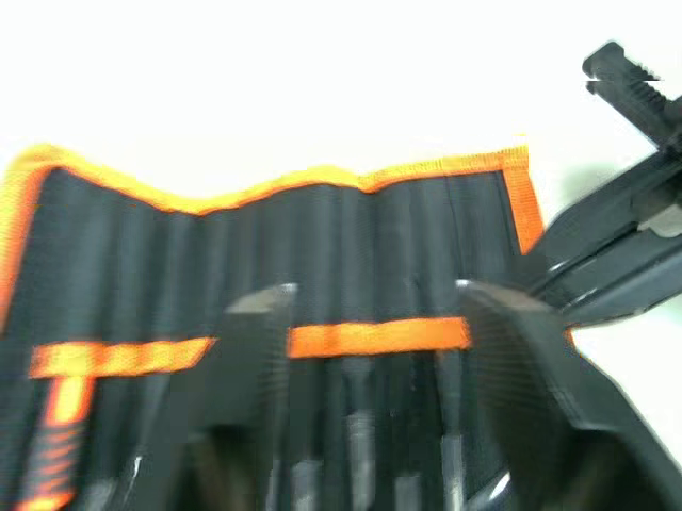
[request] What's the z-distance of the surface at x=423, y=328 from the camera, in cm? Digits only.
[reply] 13.4
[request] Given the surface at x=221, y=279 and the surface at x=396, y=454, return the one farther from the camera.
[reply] surface at x=221, y=279
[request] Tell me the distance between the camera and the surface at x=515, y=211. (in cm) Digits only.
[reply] 15.2
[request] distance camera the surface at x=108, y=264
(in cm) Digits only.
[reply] 15.8
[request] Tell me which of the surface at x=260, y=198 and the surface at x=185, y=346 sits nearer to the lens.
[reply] surface at x=185, y=346
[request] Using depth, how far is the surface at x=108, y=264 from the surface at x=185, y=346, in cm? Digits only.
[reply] 4.4
